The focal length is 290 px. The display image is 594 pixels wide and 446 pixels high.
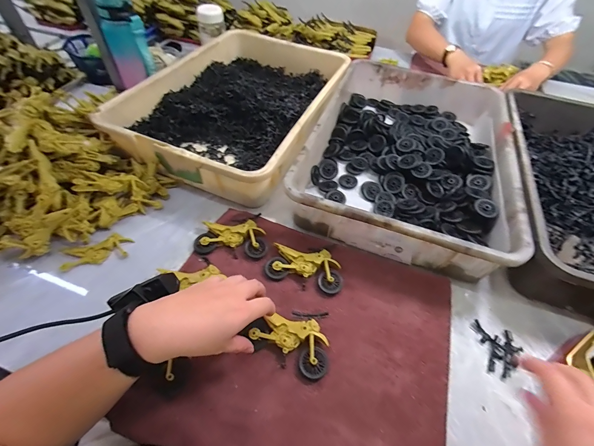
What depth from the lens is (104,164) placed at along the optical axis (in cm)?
51.9

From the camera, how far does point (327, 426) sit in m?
0.330

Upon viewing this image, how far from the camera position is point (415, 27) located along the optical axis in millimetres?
934

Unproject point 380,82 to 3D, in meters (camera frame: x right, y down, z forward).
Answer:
(0.217, -0.363, 0.745)

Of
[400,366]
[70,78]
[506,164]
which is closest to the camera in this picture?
[400,366]

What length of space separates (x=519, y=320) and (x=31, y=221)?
28.85 inches

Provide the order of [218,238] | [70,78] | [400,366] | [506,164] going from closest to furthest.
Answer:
1. [400,366]
2. [218,238]
3. [506,164]
4. [70,78]

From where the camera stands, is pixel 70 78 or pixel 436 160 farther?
pixel 70 78

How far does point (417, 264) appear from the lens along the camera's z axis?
46.6cm

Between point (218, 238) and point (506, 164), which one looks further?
point (506, 164)

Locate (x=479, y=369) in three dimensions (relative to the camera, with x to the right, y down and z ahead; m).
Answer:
(0.245, 0.195, 0.384)

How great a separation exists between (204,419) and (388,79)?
2.605ft

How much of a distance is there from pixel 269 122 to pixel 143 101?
10.46 inches

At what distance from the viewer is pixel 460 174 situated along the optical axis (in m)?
0.562

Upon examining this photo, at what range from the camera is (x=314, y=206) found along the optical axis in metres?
0.428

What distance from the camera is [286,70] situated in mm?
827

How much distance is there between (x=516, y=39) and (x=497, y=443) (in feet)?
3.718

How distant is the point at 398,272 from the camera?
46.6 cm

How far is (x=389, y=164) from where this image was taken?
57.5 centimetres

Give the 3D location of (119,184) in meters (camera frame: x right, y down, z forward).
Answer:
(-0.296, -0.064, 0.478)

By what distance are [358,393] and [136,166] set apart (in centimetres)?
51.5

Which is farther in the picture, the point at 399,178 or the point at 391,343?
the point at 399,178

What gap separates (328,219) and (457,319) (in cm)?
23.9
